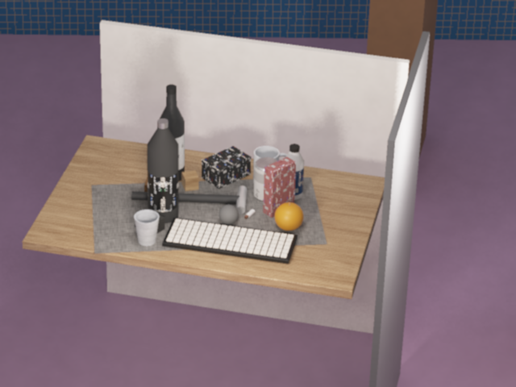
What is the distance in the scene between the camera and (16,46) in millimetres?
7395

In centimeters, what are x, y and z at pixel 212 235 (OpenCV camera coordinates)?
(-12.7, 11.6, 492.8)

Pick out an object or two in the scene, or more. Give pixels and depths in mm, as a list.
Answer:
- bottle (163, 172): 4906 mm
- cup (147, 226): 4858 mm

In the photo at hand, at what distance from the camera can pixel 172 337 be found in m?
5.76

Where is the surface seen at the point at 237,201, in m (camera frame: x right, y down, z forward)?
(-0.059, 0.024, 5.063)

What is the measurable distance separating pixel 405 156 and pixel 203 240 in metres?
0.61

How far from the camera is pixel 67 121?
6893mm

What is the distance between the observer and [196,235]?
492.7 cm

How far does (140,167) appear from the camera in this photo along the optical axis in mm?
5249

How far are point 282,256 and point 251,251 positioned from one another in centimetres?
8.7

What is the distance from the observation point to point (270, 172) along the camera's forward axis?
16.277 ft

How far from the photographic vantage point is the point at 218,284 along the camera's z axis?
19.152 ft

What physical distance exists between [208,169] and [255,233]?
31.6cm

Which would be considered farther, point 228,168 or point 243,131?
point 243,131

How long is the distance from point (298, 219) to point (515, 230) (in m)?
1.60

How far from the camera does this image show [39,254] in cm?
613.4

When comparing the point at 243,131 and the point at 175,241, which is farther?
the point at 243,131

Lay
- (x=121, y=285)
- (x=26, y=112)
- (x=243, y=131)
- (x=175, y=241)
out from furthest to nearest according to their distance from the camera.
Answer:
(x=26, y=112) > (x=121, y=285) > (x=243, y=131) > (x=175, y=241)
